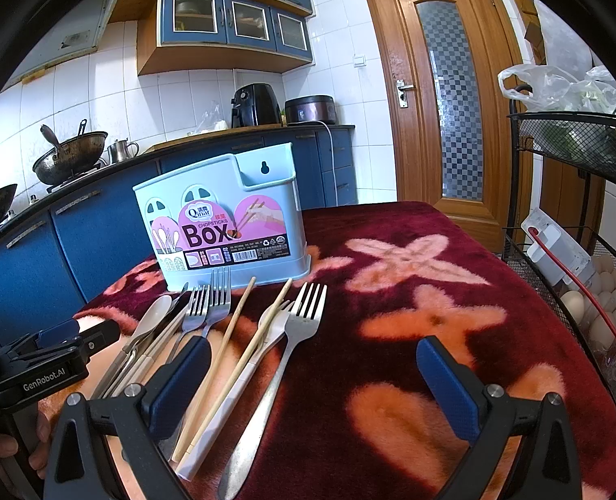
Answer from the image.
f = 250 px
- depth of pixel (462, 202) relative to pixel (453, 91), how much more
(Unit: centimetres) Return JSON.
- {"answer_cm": 24.7}
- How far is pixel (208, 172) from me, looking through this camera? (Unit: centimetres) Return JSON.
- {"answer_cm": 22.2}
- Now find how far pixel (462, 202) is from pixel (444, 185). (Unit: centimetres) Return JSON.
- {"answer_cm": 15.2}
